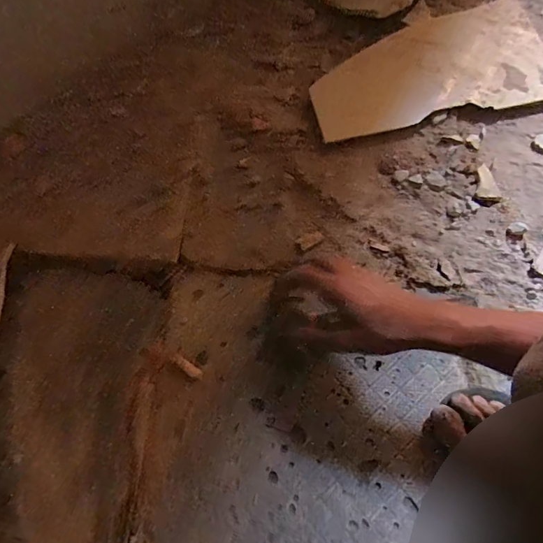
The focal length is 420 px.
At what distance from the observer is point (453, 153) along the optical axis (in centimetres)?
62.0

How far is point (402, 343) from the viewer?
394 millimetres

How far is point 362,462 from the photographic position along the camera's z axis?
50.3 centimetres

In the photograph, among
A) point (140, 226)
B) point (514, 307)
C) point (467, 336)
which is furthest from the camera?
point (140, 226)

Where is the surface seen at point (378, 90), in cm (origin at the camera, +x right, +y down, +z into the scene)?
(16.4, -27.8, 64.2)

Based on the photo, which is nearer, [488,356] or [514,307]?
[488,356]

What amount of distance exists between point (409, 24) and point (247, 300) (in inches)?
20.88

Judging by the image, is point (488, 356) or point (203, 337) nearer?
point (488, 356)

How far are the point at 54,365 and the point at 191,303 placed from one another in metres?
0.190

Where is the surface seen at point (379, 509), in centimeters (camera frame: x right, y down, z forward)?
(12.6, 27.8, 48.6)

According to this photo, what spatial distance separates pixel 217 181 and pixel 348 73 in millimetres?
261

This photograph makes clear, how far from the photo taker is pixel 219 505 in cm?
49.1

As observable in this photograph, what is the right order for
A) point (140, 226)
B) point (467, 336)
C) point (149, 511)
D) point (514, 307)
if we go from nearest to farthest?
1. point (467, 336)
2. point (149, 511)
3. point (514, 307)
4. point (140, 226)

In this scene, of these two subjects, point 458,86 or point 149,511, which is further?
point 458,86

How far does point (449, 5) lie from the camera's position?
0.713m

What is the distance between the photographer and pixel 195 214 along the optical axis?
61.1cm

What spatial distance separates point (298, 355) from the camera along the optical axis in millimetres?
545

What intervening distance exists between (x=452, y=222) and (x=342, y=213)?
6.12 inches

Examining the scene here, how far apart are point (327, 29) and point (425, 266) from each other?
1.425 ft

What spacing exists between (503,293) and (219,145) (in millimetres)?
456

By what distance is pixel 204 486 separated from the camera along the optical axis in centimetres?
49.6

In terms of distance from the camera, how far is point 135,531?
0.486 m

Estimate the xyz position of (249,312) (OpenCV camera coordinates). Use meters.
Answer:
(-0.030, 0.054, 0.555)
